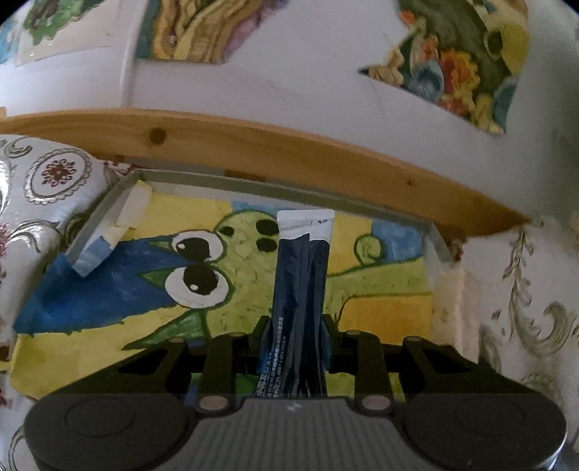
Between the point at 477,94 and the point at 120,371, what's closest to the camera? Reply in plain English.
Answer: The point at 120,371 is in front.
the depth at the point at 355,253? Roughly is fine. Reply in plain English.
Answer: The depth is 11 inches.
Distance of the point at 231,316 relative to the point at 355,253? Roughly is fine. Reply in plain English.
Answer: About 6 inches, straight-line.
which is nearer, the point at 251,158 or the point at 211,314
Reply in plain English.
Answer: It's the point at 211,314.
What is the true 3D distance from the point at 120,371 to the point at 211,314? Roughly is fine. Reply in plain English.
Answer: I get 5 inches.
